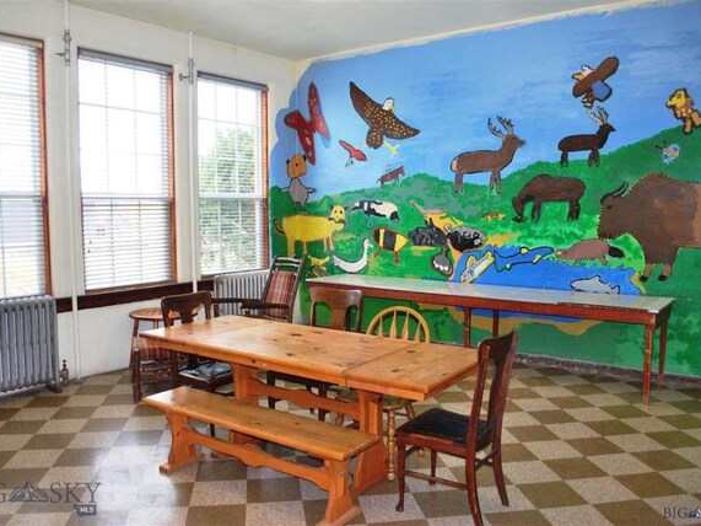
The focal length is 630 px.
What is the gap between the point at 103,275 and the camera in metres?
5.64

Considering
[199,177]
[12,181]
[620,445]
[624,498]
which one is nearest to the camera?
[624,498]

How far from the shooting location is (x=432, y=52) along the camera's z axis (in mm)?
6343

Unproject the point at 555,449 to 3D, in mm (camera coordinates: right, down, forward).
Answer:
(1276, 1158, 3935)

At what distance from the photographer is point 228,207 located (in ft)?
22.3

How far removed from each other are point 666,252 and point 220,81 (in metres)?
4.54

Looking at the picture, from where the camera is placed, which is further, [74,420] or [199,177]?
[199,177]

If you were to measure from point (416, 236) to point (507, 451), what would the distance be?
10.1 ft

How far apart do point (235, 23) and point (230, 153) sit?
1.40m

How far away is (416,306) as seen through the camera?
6.62 meters

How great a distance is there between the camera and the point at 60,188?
5.21 m

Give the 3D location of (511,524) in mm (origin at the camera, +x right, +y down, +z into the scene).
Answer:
(771, 1251, 3030)

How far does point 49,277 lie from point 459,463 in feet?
11.9

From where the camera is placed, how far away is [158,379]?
17.1 feet

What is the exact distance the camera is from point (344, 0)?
524 centimetres

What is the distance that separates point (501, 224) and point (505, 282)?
55 centimetres

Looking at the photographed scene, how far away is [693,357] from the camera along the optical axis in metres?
5.20

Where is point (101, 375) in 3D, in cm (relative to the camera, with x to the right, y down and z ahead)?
(-220, 99, 554)

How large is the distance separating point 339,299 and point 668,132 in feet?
10.2

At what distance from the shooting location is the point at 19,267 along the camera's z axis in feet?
16.6

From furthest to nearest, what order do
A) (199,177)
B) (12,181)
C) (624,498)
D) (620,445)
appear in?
(199,177)
(12,181)
(620,445)
(624,498)

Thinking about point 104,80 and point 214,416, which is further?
point 104,80

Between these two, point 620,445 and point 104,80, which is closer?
point 620,445
